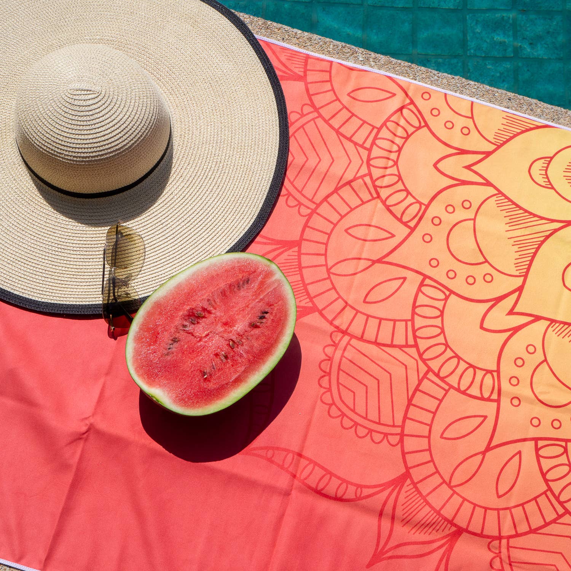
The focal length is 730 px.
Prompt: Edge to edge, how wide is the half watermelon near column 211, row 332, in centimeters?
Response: 17.2 centimetres

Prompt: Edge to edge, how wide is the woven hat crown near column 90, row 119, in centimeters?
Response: 18.1 centimetres

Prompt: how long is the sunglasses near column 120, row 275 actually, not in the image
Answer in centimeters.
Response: 13.2 centimetres

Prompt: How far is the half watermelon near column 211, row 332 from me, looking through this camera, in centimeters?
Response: 91.6 centimetres

